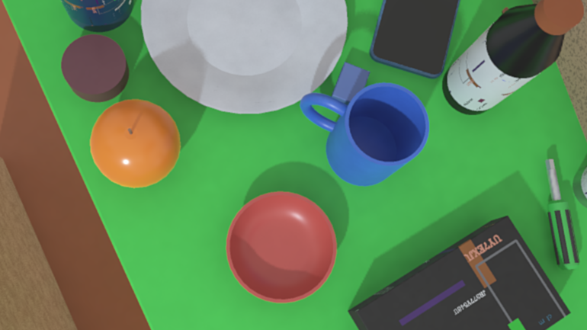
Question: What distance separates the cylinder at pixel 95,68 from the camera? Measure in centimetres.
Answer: 56.6cm

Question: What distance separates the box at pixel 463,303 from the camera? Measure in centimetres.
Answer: 54.7cm

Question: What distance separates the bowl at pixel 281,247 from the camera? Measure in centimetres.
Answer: 57.2cm

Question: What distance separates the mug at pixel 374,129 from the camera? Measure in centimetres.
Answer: 60.5cm

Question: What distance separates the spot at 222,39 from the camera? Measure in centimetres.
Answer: 60.6cm

